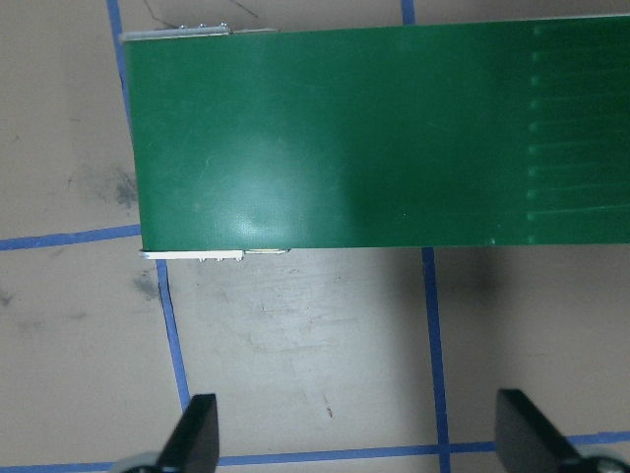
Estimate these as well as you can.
Need depth of the point at (x=31, y=60) from the camera. Use centimeters. A rough figure will do. 40 cm
Please tell me the depth of the point at (x=87, y=386) as seen from the camera. Use centimeters. A rough figure will do. 45 cm
which of the point at (x=304, y=436) and the point at (x=515, y=145) does the camera see from farther away the point at (x=304, y=436)
Pick the nearer of the point at (x=24, y=411) and the point at (x=528, y=104). the point at (x=528, y=104)
Is it more than 60 cm from the camera to the point at (x=313, y=80)? no
Distance, the point at (x=31, y=60) to the point at (x=528, y=104)? Use centimeters. A rough figure will do. 41 cm
